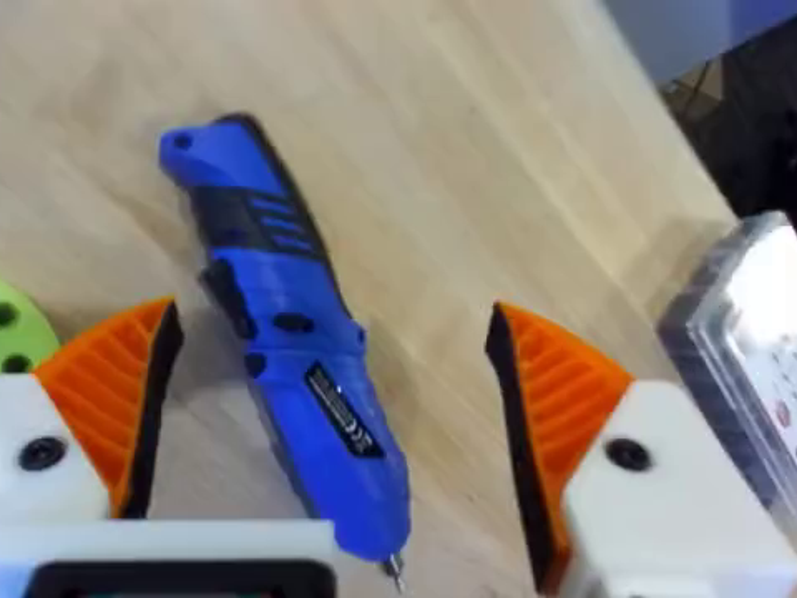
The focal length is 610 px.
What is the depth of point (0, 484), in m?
0.11
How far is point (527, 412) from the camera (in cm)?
13.9
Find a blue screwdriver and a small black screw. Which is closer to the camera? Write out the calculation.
Blue screwdriver: pixel (271, 283), depth ≈ 23.2 cm
Small black screw: pixel (42, 454), depth ≈ 12.1 cm
Depths: 12.1 < 23.2
Closer to the camera: small black screw
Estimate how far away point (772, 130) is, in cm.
216.0
